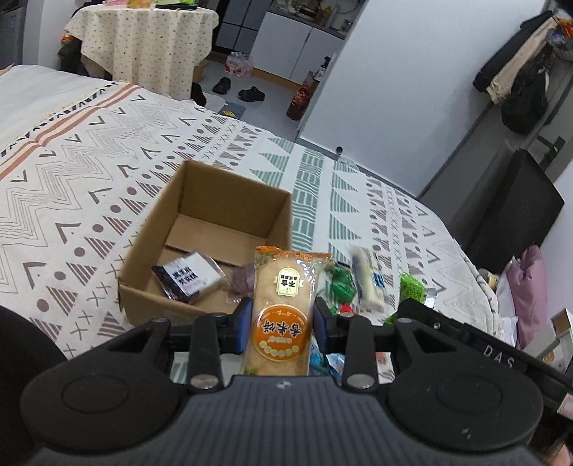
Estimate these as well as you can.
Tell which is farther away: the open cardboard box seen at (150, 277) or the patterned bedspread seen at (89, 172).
patterned bedspread
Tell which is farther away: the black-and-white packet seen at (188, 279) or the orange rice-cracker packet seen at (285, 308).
black-and-white packet
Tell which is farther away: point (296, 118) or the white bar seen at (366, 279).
point (296, 118)
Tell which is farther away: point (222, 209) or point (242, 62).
point (242, 62)
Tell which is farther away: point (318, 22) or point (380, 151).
point (318, 22)
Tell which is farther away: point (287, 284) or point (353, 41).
point (353, 41)
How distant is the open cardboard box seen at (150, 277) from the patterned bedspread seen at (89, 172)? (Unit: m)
0.257
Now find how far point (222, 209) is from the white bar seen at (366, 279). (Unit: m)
0.248
